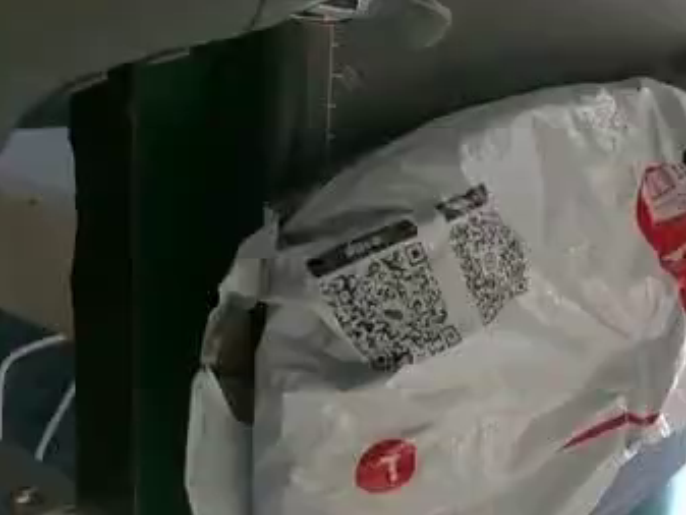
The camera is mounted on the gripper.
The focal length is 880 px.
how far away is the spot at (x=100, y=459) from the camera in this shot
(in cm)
Estimated at 32.7 centimetres.
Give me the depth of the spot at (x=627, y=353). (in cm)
Close to 30.4 centimetres.
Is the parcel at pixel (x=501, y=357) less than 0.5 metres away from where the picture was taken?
yes
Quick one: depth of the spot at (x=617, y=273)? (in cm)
30.5 centimetres, roughly.
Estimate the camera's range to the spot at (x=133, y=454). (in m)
Its depth is about 0.313 metres.
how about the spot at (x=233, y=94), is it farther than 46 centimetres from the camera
no
